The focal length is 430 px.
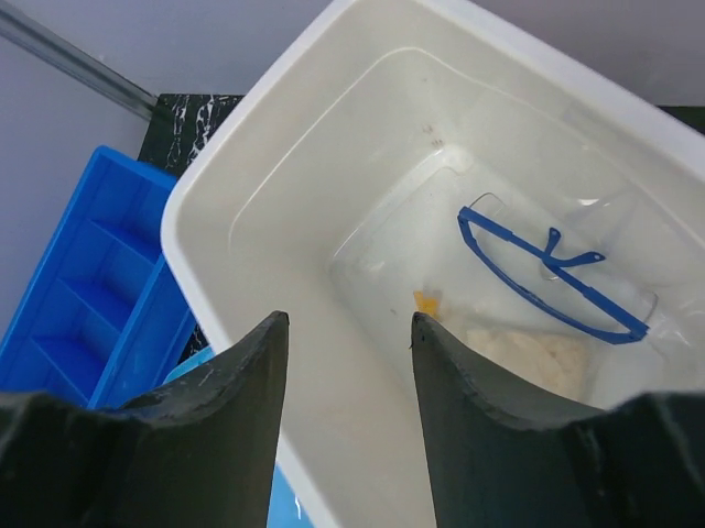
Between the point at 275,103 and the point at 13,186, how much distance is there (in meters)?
0.445

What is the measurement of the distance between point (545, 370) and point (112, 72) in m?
0.639

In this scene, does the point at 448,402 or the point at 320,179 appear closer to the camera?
the point at 448,402

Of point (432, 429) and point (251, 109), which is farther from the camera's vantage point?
point (251, 109)

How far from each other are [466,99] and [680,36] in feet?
0.438

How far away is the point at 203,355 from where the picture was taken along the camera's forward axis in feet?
1.513

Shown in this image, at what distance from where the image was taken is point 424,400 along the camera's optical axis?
0.123 m

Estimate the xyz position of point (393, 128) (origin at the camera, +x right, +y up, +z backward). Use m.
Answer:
(0.030, 0.116, -0.355)

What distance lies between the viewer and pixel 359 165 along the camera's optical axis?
1.199ft

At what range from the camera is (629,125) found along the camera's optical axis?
17.6 cm

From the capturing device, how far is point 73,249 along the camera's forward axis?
20.66 inches

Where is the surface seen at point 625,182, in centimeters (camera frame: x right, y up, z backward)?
(13.1, 4.2, -20.8)

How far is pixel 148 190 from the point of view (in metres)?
0.569

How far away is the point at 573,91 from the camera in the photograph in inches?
7.46

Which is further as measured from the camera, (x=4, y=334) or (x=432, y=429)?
(x=4, y=334)

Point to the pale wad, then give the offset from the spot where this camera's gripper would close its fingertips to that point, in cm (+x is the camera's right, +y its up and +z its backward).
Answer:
[529, 352], offset (13.0, -4.3, -17.2)

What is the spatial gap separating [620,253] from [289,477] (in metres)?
0.251

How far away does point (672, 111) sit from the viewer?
33.0 cm

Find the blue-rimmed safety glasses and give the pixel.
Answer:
(551, 270)
